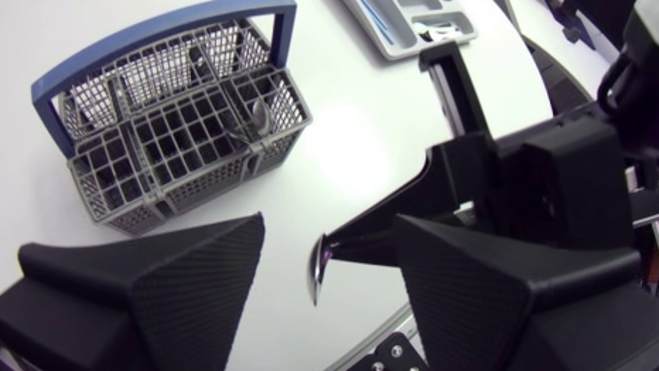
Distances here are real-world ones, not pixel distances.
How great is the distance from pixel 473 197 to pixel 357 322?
0.946ft

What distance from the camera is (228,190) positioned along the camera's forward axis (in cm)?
36.2

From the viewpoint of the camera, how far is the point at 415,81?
1.686 ft

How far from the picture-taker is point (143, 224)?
28.8cm

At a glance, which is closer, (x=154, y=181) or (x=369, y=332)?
(x=154, y=181)

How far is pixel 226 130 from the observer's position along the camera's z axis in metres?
0.26

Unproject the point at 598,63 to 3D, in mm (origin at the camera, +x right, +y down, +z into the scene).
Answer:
(1206, -486, 970)

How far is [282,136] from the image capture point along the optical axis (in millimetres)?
278

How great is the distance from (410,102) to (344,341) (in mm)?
370

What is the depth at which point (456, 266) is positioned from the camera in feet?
0.23

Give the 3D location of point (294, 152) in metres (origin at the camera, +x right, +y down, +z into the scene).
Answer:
(-0.044, -0.042, 0.408)

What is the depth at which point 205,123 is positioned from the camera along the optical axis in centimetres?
26.3

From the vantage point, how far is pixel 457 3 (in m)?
0.58

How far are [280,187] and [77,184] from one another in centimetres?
23.6

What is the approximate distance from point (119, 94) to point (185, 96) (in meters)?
0.07

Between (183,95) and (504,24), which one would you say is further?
(504,24)

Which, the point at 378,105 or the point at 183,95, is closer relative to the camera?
the point at 183,95
